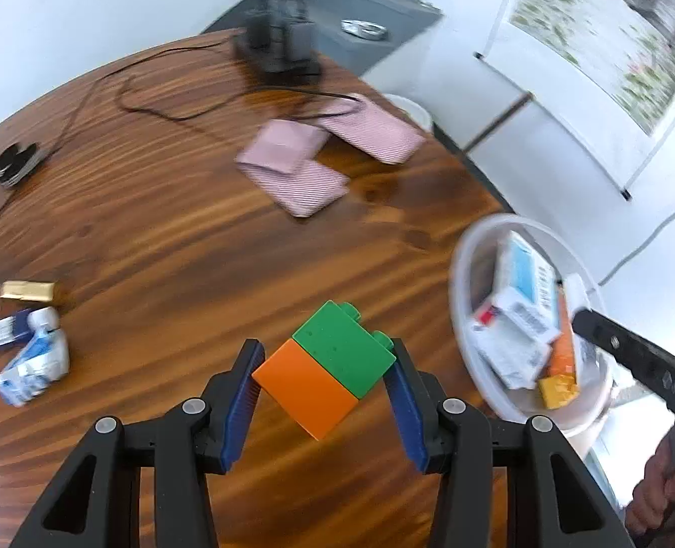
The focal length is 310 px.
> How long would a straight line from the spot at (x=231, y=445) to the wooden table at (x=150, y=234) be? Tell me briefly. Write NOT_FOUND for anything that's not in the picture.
approx 24.2 centimeters
